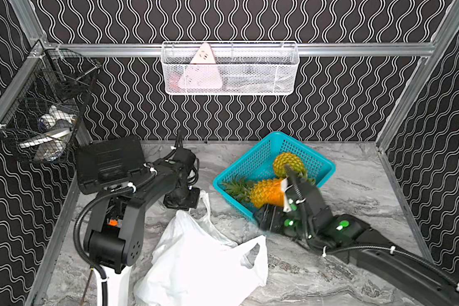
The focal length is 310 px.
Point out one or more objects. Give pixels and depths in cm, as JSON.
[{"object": "black wire mesh basket", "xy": [40, 120], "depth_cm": 85.9}, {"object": "pink triangular card", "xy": [203, 72], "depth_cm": 90.5}]
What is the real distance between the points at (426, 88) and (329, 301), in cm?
75.2
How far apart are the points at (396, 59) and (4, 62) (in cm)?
114.7
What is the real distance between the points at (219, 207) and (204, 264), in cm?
26.8
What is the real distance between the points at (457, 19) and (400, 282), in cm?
79.8
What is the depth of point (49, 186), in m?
1.02
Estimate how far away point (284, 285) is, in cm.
88.4
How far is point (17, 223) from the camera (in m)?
0.85
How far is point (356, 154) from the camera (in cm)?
119.9
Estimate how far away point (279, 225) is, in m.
0.72
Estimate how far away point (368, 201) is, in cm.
106.3
